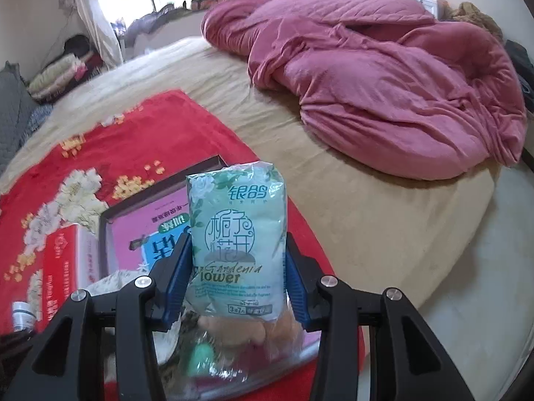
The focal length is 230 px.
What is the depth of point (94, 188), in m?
0.42
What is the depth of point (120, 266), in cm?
28.0
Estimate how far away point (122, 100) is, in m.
0.80
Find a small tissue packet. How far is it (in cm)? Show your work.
Position in the image: (238, 205)
Endpoints: (192, 241), (285, 241)
Size in the image = 285 − 192 = 93 px
Physical size ≈ 4.4 cm
Depth = focal length × physical size ÷ size in the image = 230 × 4.4 ÷ 93 = 10.9 cm
